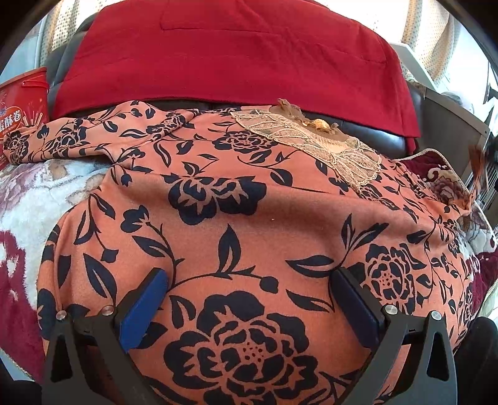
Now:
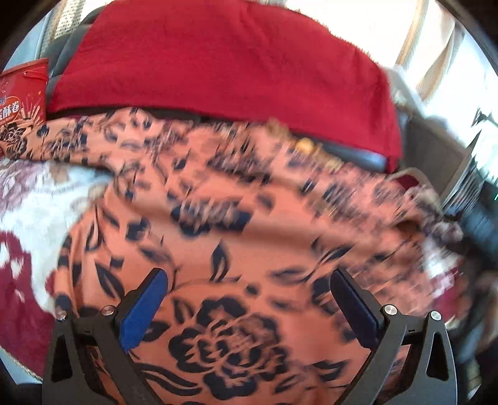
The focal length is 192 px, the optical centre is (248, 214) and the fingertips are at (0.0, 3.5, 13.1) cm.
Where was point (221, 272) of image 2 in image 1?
[229, 264]
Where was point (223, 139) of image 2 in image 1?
[231, 120]
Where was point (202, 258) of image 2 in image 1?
[206, 247]
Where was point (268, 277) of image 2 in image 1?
[286, 268]
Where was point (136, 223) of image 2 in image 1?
[133, 212]
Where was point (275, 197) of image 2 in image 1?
[291, 175]
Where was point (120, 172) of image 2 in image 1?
[118, 160]
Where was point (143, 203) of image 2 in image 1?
[139, 188]
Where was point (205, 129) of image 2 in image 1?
[212, 114]
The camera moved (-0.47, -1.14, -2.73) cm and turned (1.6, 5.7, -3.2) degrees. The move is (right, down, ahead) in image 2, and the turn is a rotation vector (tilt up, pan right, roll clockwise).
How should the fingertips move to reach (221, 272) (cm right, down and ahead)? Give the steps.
Match in image 1: (229, 264)
Lens distortion: small
Without the rotation = (229, 264) rotated by (-1.6, -5.7, 3.2) degrees = (206, 269)
Shift in x = 206 − 221 = -15 px
Pixels from centre = 206 − 248 = -42 px
Depth = (focal length × move right − pixels from centre × move ahead) ÷ shift = (192 × (-0.47) − (-42) × (-2.73)) ÷ (-15) = (-90.24 − 114.66) ÷ (-15) = -204.9 ÷ (-15) = 13.7 cm
Right of the camera ≈ -2.0 cm
Down from the camera ≈ 4.3 cm
Offset = (right, down, depth) − fingertips = (-2.0, 4.3, 13.7) − (0.0, 3.5, 13.1) = (-2.0, 0.8, 0.6) cm
Between the fingers? maybe
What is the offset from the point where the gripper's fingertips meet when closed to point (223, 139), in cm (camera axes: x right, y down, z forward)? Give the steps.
Match in image 1: (231, 120)
Lens distortion: too large to triangulate
Estimated depth ≈ 29.4 cm
Right of the camera ≈ -4.1 cm
Down from the camera ≈ -12.1 cm
Offset = (right, down, depth) − fingertips = (-4.1, -12.1, 29.4) − (0.0, 3.5, 13.1) = (-4.1, -15.6, 16.3) cm
Between the fingers? no
